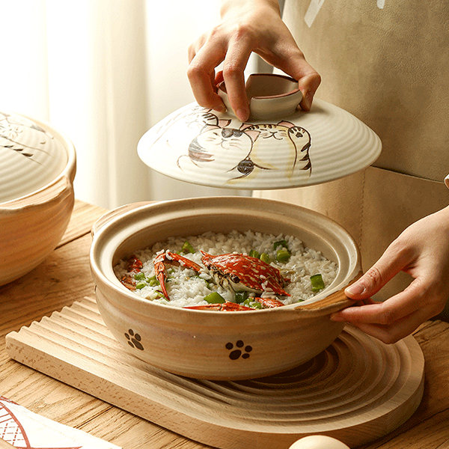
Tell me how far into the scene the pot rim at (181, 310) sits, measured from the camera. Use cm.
About 82.6 centimetres
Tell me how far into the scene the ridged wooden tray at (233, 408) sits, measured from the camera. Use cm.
About 85.4 centimetres
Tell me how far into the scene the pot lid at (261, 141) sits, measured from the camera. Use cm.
About 87.2 centimetres
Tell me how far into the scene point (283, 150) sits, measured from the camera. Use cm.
About 86.6 centimetres
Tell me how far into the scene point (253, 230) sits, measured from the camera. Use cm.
About 102.8 centimetres
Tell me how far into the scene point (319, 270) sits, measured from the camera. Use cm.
About 95.6 centimetres
